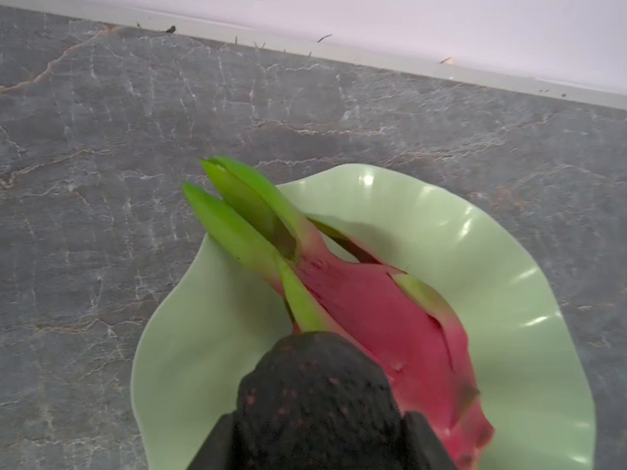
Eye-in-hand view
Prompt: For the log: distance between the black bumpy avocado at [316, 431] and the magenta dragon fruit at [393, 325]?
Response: 7.3 cm.

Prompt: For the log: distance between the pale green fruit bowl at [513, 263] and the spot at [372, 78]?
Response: 18.9 cm.

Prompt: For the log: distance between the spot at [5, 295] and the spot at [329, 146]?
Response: 22.6 cm.

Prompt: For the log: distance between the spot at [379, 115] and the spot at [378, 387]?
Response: 24.3 cm.

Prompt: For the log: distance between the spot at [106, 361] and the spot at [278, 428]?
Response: 15.8 cm.

